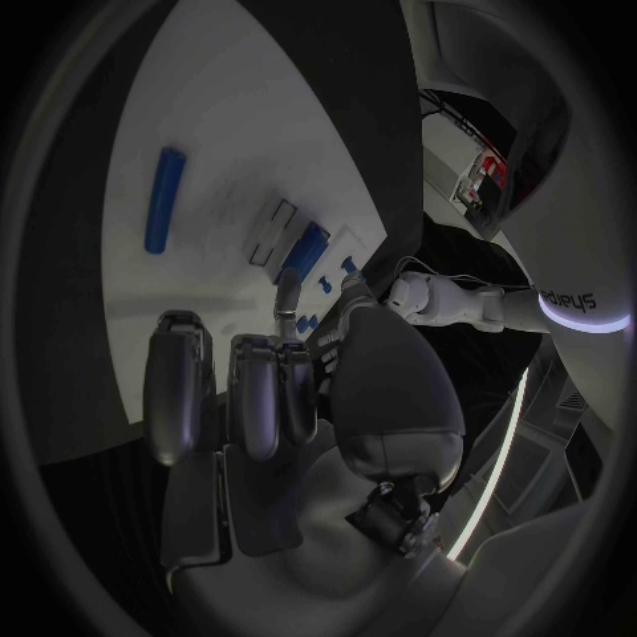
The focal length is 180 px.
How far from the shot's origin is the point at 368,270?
41.6 centimetres

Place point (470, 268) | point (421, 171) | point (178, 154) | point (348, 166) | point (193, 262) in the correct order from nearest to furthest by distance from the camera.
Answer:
point (178, 154) < point (193, 262) < point (348, 166) < point (421, 171) < point (470, 268)

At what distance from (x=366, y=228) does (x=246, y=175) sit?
21.7 centimetres

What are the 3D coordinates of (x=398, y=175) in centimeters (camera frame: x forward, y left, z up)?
(22.7, -13.2, 17.7)

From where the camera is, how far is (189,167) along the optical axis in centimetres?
7.8

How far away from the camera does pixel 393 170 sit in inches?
8.31

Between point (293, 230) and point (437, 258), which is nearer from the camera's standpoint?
point (293, 230)

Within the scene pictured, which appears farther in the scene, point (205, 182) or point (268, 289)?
point (268, 289)

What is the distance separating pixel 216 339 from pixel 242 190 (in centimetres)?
15.0

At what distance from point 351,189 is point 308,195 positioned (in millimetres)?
63

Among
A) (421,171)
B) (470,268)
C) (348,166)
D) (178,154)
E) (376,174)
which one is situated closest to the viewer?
(178,154)

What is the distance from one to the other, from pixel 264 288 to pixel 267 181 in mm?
109

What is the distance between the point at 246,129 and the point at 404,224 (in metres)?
0.398

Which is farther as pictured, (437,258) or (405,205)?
(437,258)

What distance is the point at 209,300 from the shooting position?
16.1 centimetres

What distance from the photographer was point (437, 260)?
1.073 m

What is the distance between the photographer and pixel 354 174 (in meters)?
0.175

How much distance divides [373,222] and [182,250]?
0.273m

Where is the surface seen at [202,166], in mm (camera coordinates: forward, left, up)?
(83, 69, 75)

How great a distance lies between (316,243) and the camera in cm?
16.4

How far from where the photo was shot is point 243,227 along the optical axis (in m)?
0.136

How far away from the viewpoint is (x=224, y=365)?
0.258 meters

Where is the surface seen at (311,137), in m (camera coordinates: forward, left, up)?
(0.116, 0.002, 0.116)
